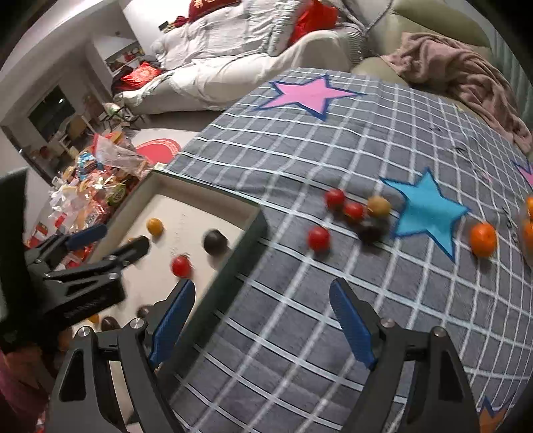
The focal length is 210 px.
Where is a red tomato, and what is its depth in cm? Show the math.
Position in the image: (317, 236)
Edge pixels: (318, 251), (319, 226)
Size in pixels = √((319 - 318)² + (251 - 226)²) = 25 px
Actual size ≈ 2.3 cm
Distance = focal length · actual size / size in pixels = 210 · 2.3 / 25 = 19.3 cm
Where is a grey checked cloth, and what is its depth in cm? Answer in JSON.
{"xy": [278, 367], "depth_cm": 14.5}
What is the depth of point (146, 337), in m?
0.06
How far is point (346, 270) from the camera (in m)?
0.17
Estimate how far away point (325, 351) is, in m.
0.14
